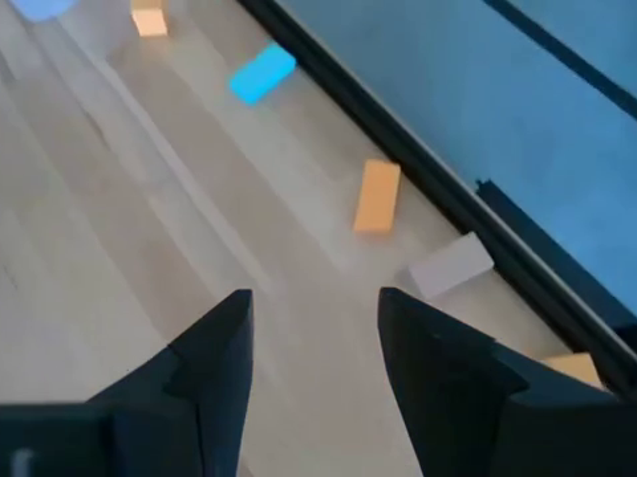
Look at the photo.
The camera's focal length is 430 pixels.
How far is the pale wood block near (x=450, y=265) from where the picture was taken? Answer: approximately 33.1 centimeters
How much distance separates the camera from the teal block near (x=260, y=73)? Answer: approximately 39.7 centimeters
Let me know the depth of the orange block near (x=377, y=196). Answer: approximately 36.2 centimeters
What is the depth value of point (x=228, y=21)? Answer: approximately 43.3 centimeters
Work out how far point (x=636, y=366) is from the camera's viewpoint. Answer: approximately 32.8 centimeters
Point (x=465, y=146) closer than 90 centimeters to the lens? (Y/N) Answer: N
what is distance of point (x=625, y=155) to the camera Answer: approximately 137.8 centimeters
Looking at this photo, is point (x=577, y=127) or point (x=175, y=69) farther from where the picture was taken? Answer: point (x=577, y=127)
